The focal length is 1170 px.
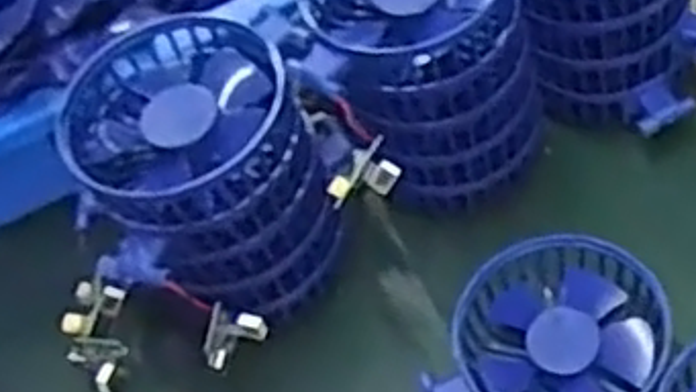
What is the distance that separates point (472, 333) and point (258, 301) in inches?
3.61

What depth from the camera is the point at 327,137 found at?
519mm

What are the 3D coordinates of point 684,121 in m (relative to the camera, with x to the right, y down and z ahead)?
(0.161, -0.035, 0.545)

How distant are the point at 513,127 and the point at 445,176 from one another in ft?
0.12

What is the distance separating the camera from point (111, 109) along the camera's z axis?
0.50 metres

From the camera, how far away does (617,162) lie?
0.56 m

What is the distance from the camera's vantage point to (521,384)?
48.5cm

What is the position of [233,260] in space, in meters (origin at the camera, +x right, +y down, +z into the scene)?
(-0.045, 0.025, 0.484)

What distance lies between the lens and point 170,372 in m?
0.54

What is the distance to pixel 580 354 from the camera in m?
0.48

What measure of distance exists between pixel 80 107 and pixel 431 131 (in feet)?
0.47

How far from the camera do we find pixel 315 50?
1.591 ft

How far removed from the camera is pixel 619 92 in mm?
536

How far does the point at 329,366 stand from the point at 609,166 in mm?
163

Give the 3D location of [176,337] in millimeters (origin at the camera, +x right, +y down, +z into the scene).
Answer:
(-76, 64, 552)

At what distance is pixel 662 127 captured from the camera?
1.741 ft
